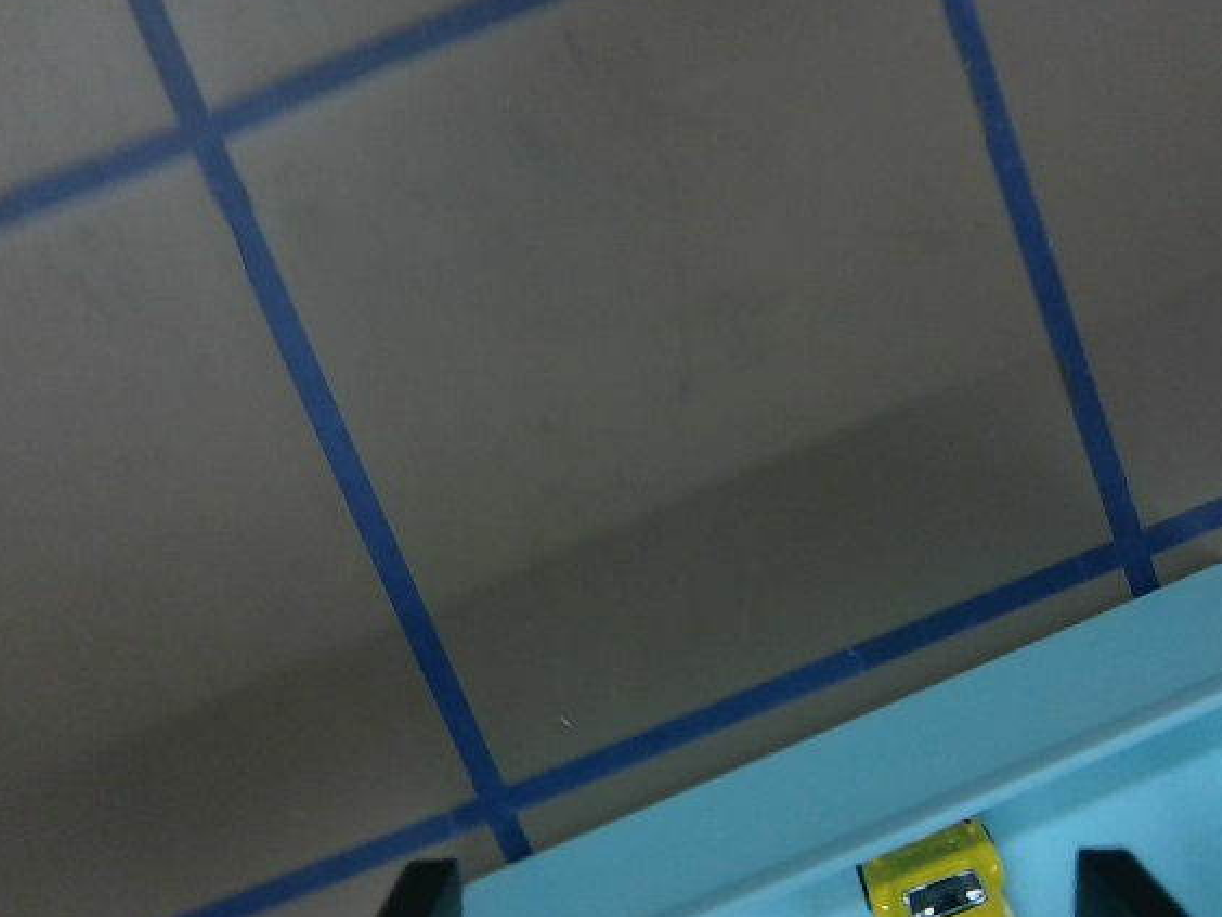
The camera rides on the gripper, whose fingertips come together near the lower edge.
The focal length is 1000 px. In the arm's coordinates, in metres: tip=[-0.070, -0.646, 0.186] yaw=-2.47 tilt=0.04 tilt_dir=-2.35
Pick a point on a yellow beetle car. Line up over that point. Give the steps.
Yellow beetle car: at (934, 892)
Where the gripper would land: (700, 632)
Gap right in the picture ~ 0.074 m
Gap up in the picture ~ -0.082 m
Picture right, in the arm's axes = (cos(yaw), sin(yaw)) = (cos(-2.47), sin(-2.47)) = (-0.783, -0.622)
Picture up, in the arm's axes = (-sin(yaw), cos(yaw)) = (0.622, -0.783)
Move = gap right * picture right + gap up * picture up = 0.074 * (-0.783, -0.622) + (-0.082) * (0.622, -0.783) = (-0.109, 0.018) m
Goal = tip + move = (-0.070, -0.646) + (-0.109, 0.018) = (-0.179, -0.628) m
Length of the move = sqrt((-0.109)**2 + 0.018**2) = 0.110 m
Lined up before the move (within 0.02 m)? 0.110 >= 0.02, so no
